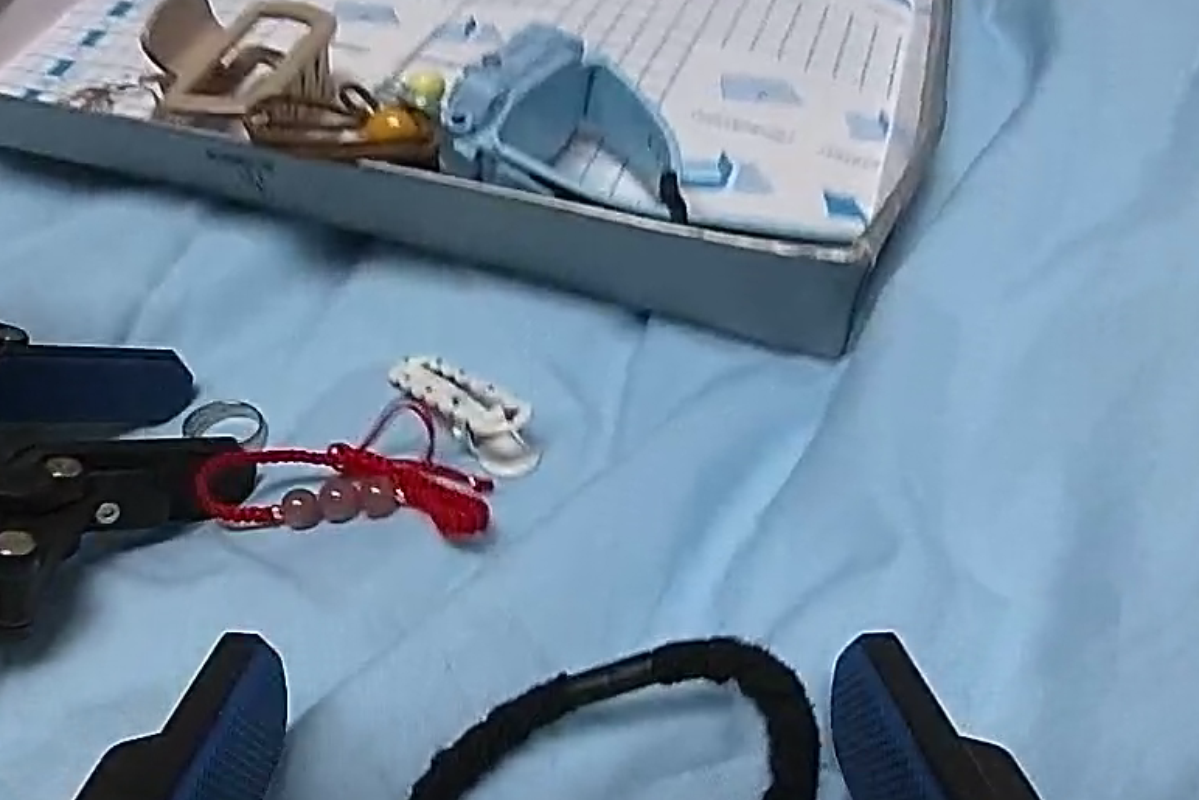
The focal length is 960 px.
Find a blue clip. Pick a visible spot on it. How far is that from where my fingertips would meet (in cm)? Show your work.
Where the fingertips would meet: at (555, 668), depth ≈ 12.9 cm
Blue clip: at (511, 115), depth ≈ 23.1 cm
Ahead = object depth - fingertip depth = 23.1 - 12.9 = 10.2 cm
Right of the fingertips ≈ -1.0 cm
Down from the fingertips ≈ -10.9 cm
Straight-line distance = √(ahead² + right² + down²) = √(10.2² + (-1.0)² + (-10.9)²) = 15.0 cm
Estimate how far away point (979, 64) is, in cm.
27.9
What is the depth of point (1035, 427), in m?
0.165
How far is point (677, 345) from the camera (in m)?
0.224
